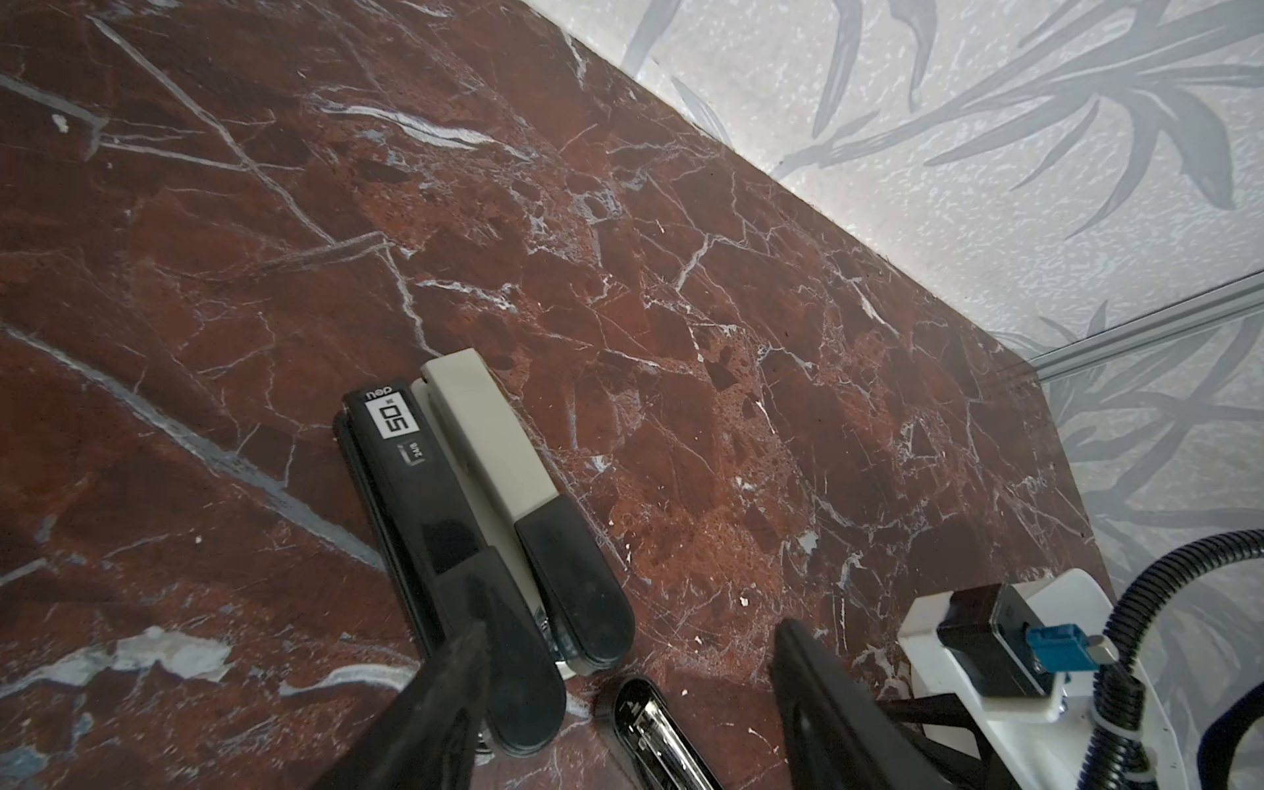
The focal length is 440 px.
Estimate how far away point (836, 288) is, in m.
0.48
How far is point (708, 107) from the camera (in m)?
0.48
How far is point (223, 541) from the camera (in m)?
0.17
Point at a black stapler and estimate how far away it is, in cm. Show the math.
Location: (489, 547)
Opposite edges: (396, 380), (565, 702)
Apparent span = sqrt((565 - 396)^2 + (702 - 380)^2) = 364 px
Actual span ≈ 13.6 cm
Distance from the camera = focal length * actual span / apparent span = 440 * 13.6 / 364 = 16.4 cm
